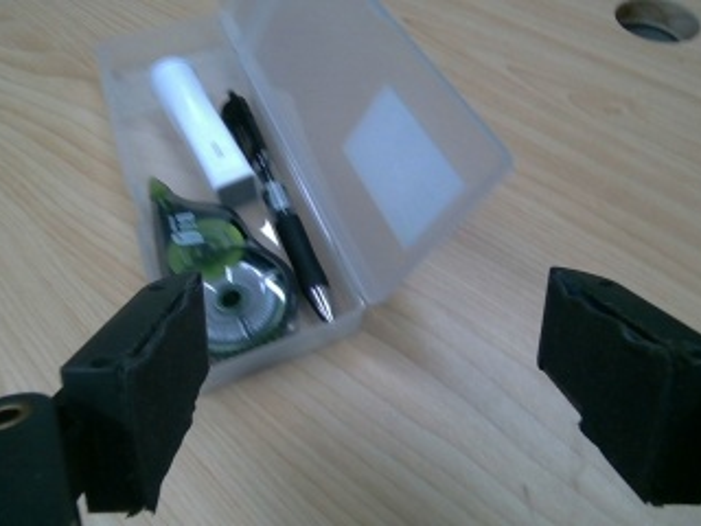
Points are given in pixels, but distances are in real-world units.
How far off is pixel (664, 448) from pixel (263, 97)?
around 9.5 inches

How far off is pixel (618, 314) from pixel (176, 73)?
around 9.2 inches

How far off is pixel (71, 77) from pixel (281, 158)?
around 5.7 inches

